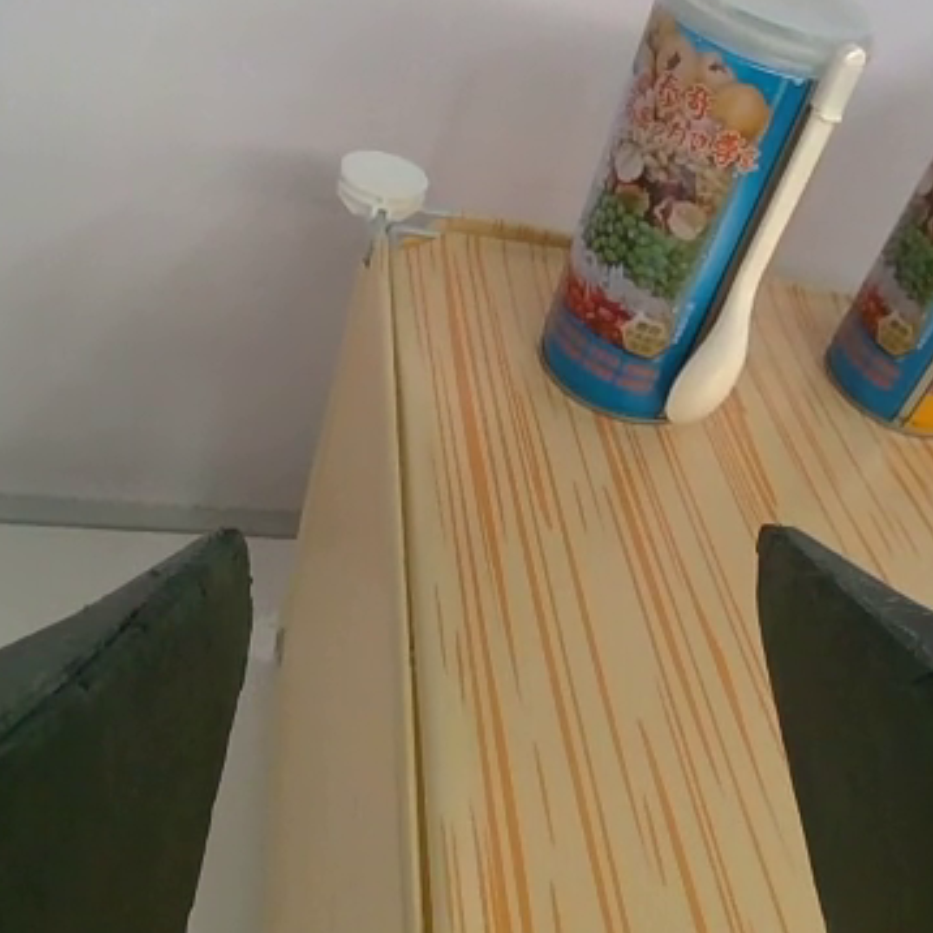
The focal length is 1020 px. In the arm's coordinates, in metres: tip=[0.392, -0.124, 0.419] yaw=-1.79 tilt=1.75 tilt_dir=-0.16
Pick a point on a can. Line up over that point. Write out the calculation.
Can: at (736, 48)
Spot straight below the gripper: (362, 873)
Offset right in the picture: about 0.057 m
Offset up in the picture: about 0.178 m
Picture right, in the arm's axes = (cos(yaw), sin(yaw)) = (cos(-1.79), sin(-1.79)) = (-0.217, -0.976)
Picture up, in the arm's axes = (-sin(yaw), cos(yaw)) = (0.976, -0.217)
Move = offset right * picture right + offset up * picture up = 0.057 * (-0.217, -0.976) + 0.178 * (0.976, -0.217) = (0.161, -0.094) m
New position = tip + move = (0.392, -0.124) + (0.161, -0.094) = (0.553, -0.218) m
Length of the move = sqrt(0.161^2 + (-0.094)^2) = 0.186 m
Already lined up (within 0.02 m)? 0.186 >= 0.02, so no
